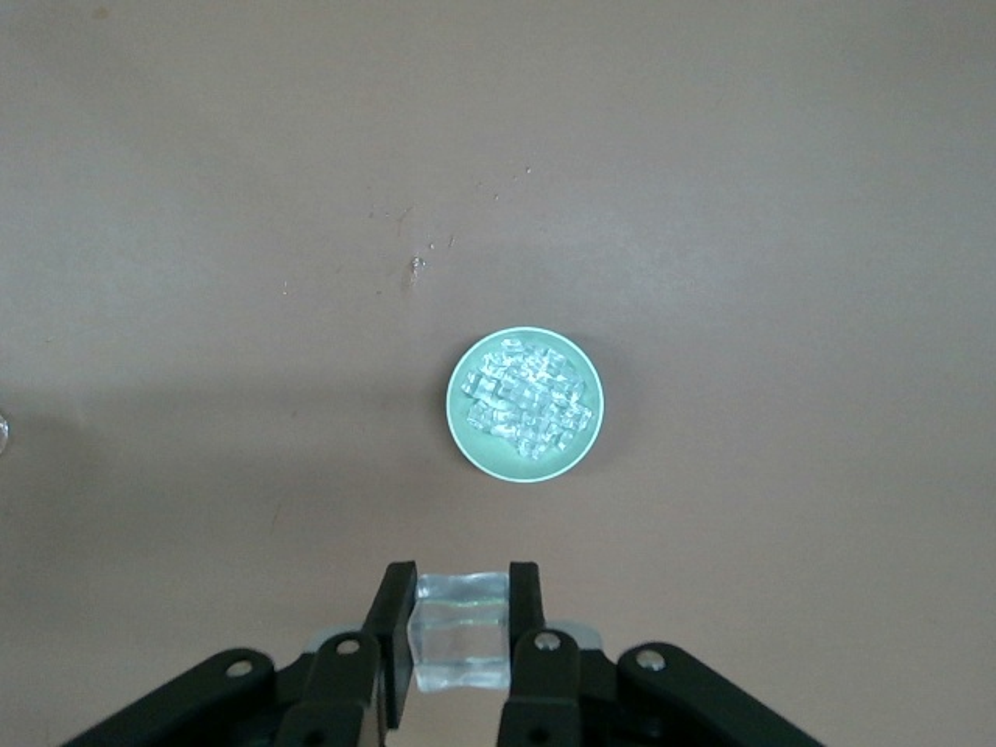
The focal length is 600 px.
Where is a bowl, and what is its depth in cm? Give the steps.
Position in the image: (489, 452)
Edge pixels: (447, 404), (603, 404)
Size in pixels = 603 - 447 = 156 px
Real size ≈ 13.7 cm
Distance from the camera = focal length * real size / size in pixels = 600 * 13.7 / 156 = 52.7 cm
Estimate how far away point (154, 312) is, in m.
0.568
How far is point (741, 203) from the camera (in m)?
0.545
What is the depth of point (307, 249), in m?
0.558
